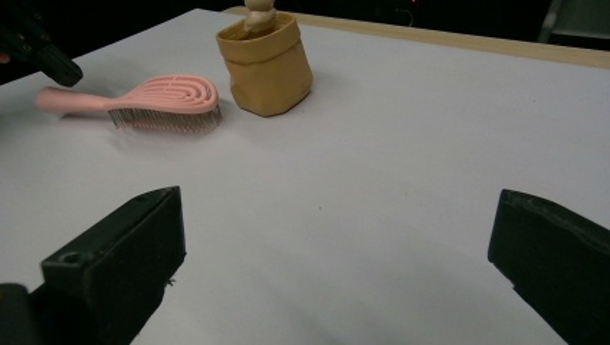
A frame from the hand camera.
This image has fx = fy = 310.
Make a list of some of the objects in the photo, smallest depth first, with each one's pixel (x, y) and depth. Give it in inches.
- tan fabric pouch: [271, 74], 11.1 in
- pink hairbrush: [174, 102], 11.7 in

